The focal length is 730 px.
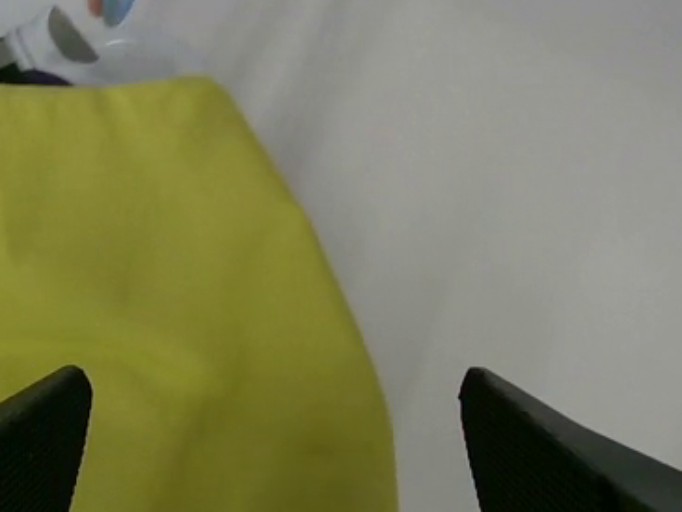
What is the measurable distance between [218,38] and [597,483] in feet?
1.617

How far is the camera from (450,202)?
0.498m

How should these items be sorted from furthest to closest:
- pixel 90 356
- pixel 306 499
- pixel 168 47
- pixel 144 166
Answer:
1. pixel 168 47
2. pixel 144 166
3. pixel 90 356
4. pixel 306 499

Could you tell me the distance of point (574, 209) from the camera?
1.652 ft

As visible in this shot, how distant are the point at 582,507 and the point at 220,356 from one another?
190 millimetres

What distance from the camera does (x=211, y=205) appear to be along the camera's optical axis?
291 millimetres

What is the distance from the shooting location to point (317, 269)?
285 mm

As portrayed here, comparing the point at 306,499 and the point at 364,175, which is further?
the point at 364,175

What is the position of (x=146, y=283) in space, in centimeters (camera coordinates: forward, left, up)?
(26.7, 7.3, -1.0)

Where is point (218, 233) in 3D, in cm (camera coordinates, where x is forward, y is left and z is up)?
(28.7, 4.9, 0.9)

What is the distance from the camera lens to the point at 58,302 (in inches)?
10.11

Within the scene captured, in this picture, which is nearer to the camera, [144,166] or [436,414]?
[144,166]

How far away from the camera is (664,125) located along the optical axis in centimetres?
53.2

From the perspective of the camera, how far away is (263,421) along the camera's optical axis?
0.251 m

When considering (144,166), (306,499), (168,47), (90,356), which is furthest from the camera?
(168,47)

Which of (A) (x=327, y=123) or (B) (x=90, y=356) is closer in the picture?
(B) (x=90, y=356)

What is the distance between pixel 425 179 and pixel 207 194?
238 mm

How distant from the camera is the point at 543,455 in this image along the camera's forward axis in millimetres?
109

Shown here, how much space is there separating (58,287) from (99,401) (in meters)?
0.044

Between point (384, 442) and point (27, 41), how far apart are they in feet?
0.879

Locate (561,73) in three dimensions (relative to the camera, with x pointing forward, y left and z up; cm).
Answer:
(54.1, -15.7, 13.0)

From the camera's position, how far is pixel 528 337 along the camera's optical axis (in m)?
0.469
